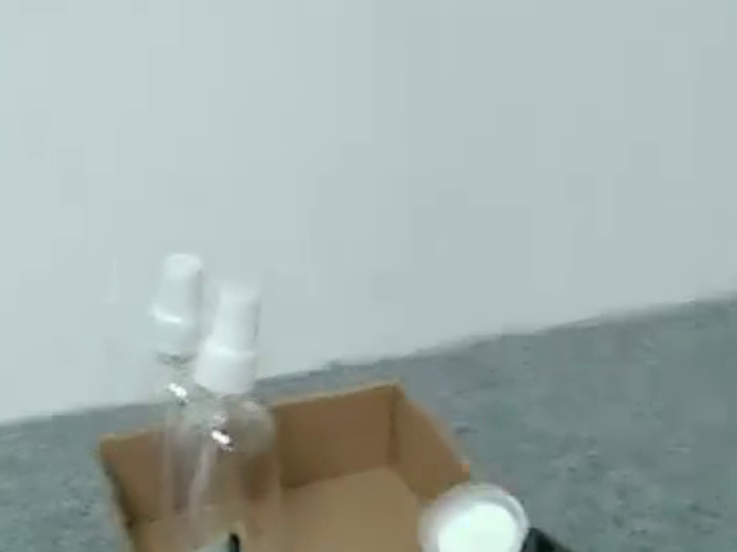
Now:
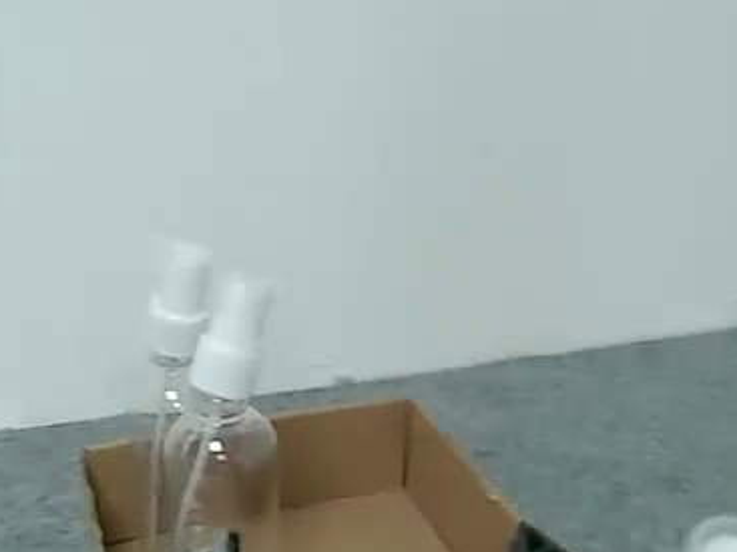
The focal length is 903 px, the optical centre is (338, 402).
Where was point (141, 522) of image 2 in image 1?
[157, 506]
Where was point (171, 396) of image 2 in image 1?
[178, 391]
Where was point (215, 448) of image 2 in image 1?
[221, 439]
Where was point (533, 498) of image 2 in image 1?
[512, 474]
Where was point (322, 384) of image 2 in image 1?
[314, 367]
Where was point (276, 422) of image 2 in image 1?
[275, 409]
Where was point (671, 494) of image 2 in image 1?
[638, 466]
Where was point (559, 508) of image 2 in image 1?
[536, 482]
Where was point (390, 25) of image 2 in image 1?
[374, 34]
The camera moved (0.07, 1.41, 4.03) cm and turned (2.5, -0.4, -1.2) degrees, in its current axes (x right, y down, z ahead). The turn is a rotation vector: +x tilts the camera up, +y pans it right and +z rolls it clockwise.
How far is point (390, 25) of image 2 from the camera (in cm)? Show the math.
Same point in image 1: (374, 34)
Lens distortion: small
Corrected for the turn = (374, 34) rotated by (-2.5, 0.4, 1.2) degrees = (387, 80)
Shift in y = 80 - 25 = 55 px
Pixels from centre = 80 - 402 = -322 px
Depth = (focal length · move down - pixels from centre · move ahead) / shift = (903 · 1.41 - (-322) · 4.03) / 55 = (1273.23 - (-1297.66)) / 55 = 2570.89 / 55 = 46.7 cm
